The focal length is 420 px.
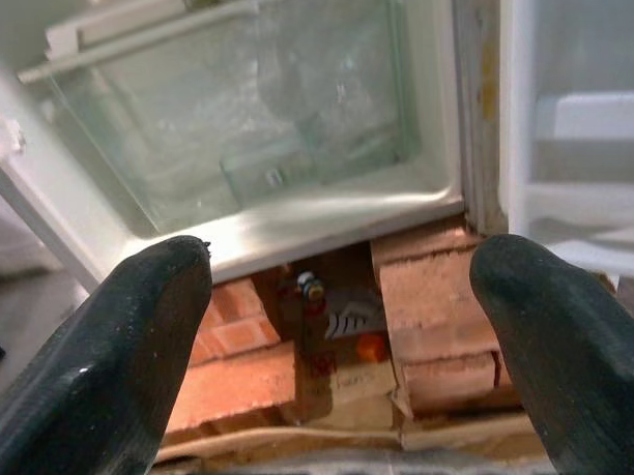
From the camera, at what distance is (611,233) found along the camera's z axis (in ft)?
0.91

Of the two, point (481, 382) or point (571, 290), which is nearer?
point (571, 290)

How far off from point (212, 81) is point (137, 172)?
0.14 meters

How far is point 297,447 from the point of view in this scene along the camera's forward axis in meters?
0.55

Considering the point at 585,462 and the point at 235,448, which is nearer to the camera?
the point at 585,462

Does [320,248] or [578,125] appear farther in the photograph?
[320,248]

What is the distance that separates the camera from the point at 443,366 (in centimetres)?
45.0

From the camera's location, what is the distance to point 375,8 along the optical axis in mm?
410

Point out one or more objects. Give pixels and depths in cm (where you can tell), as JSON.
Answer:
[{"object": "red bricks", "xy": [441, 307], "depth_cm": 41.9}, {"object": "clear crisper drawer", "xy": [264, 120]}]

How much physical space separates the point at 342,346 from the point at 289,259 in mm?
221

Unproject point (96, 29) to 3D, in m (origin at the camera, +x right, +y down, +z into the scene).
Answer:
(-0.209, -0.198, 0.400)

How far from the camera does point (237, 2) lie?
39.4cm

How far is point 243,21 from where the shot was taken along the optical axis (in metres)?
0.41

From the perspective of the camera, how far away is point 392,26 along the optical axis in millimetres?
423

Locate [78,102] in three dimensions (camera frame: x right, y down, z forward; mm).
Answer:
(-247, -140, 437)

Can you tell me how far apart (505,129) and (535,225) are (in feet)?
0.24

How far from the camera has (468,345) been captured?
0.43 meters

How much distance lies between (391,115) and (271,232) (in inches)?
7.62
